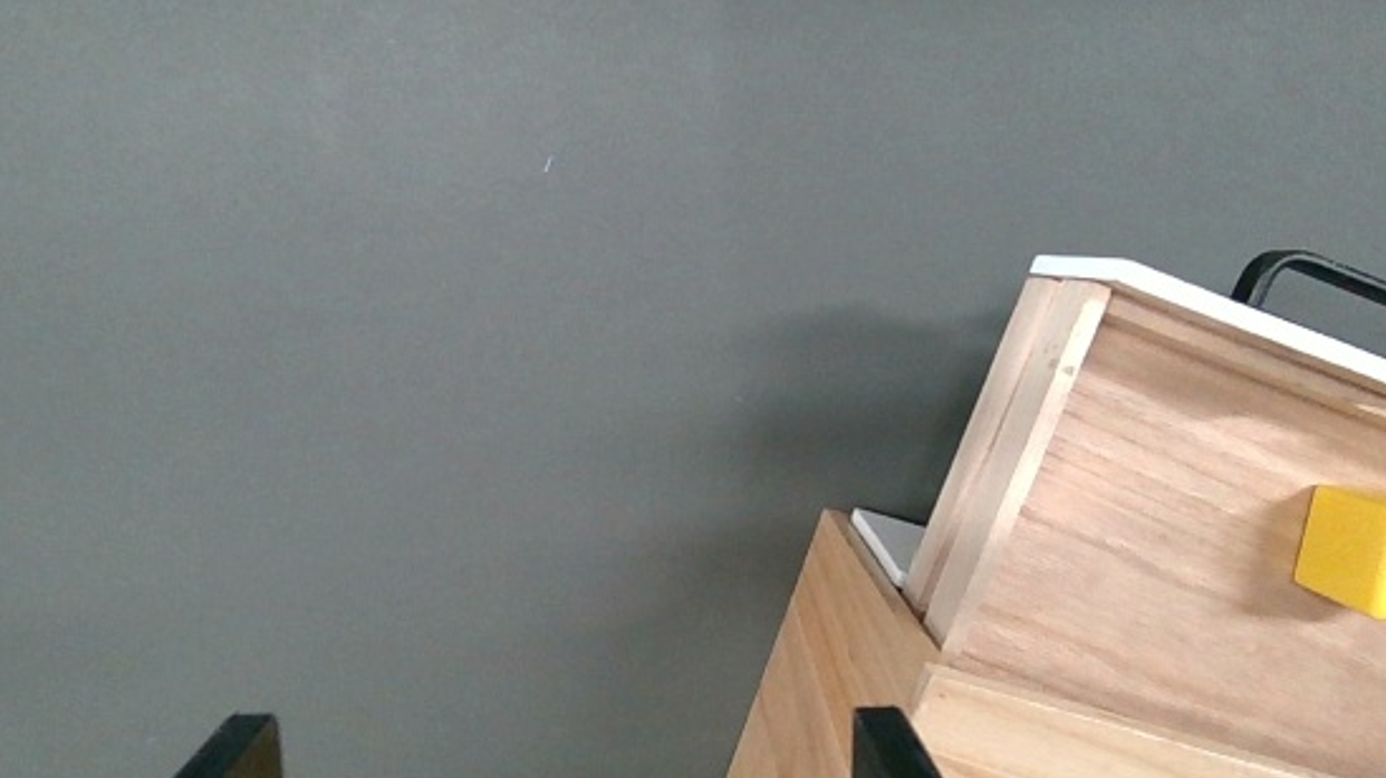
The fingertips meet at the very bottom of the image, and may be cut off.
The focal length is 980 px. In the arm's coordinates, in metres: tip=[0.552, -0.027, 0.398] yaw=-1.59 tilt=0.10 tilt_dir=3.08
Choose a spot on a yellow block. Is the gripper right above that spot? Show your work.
Yellow block: at (1369, 544)
Spot straight below the gripper: (619, 385)
Gap right in the image ≈ 0.329 m
Gap up in the image ≈ -0.050 m
Image right, in the arm's axes = (cos(yaw), sin(yaw)) = (cos(-1.59), sin(-1.59)) = (-0.019, -1.000)
Image up, in the arm's axes = (-sin(yaw), cos(yaw)) = (1.000, -0.019)
Move = gap right × image right + gap up × image up = 0.329 × (-0.019, -1.000) + (-0.050) × (1.000, -0.019) = (-0.056, -0.328) m
Goal = tip + move = (0.552, -0.027) + (-0.056, -0.328) = (0.496, -0.355) m
Distance to move = √((-0.056)² + (-0.328)²) = 0.333 m
Lined up (within 0.02 m)? 0.333 ≥ 0.02, so no
